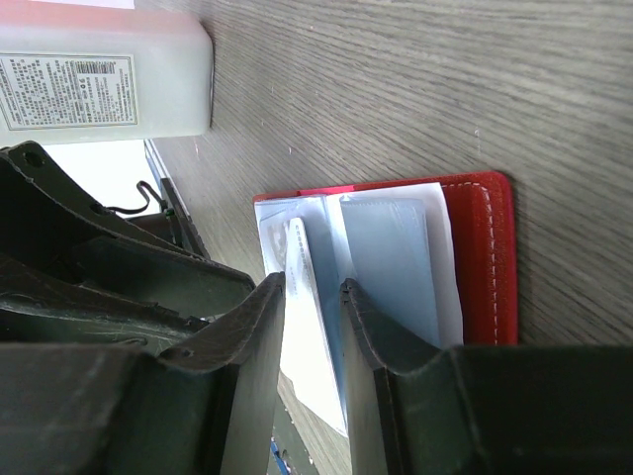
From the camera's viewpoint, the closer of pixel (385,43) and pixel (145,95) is pixel (385,43).
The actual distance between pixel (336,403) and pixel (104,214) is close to 132 mm.
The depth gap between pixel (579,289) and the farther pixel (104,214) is 99 mm.
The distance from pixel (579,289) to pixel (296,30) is 138 mm.
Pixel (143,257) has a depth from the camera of 169 mm.
